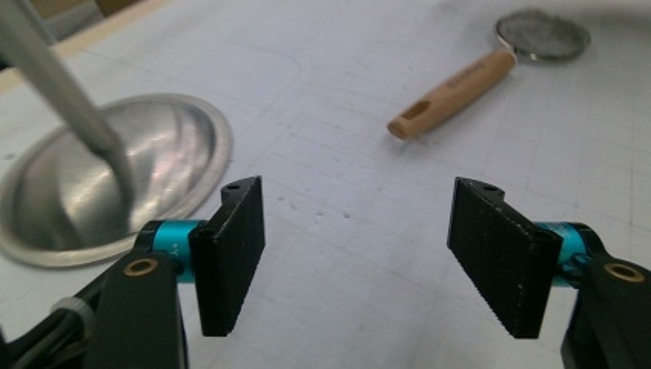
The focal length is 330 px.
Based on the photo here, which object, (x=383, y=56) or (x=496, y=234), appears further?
(x=383, y=56)

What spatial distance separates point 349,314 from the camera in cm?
14.8

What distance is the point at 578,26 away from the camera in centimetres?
27.8

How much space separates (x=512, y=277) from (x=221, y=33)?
0.339 m

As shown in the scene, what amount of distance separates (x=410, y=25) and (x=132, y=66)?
0.847 ft

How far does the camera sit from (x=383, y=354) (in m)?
0.137

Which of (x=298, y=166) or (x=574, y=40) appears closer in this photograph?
(x=298, y=166)

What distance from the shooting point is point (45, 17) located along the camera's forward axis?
1.954 m

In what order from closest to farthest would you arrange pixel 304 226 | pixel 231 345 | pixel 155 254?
pixel 155 254 < pixel 231 345 < pixel 304 226

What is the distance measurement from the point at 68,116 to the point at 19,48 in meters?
0.038

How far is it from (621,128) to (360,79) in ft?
0.572

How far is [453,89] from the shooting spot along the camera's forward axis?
0.696 feet

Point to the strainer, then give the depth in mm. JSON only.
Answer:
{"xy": [452, 93], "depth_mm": 210}

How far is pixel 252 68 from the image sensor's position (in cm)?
28.3

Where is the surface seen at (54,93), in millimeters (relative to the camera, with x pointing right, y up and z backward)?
(-138, 47, -168)

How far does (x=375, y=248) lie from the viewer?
0.168 metres

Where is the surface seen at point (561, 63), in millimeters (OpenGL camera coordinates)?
(183, 94, -256)

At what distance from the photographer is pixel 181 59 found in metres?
0.301
